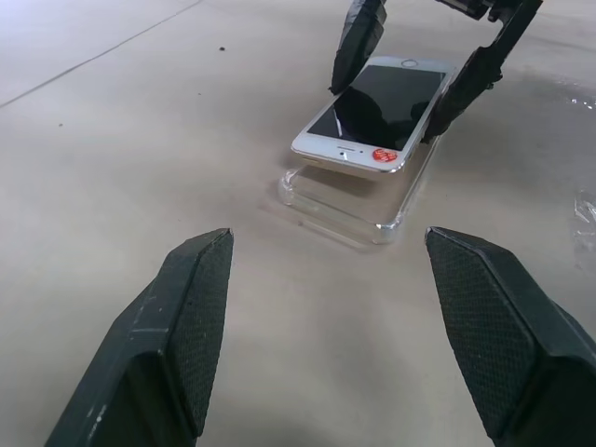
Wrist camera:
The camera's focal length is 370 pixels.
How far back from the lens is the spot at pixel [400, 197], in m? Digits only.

0.178

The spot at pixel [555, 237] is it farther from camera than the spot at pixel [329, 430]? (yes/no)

Yes.

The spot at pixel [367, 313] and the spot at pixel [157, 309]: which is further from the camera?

spot at pixel [367, 313]

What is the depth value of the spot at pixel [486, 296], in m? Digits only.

0.070

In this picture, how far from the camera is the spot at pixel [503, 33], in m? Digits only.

0.169

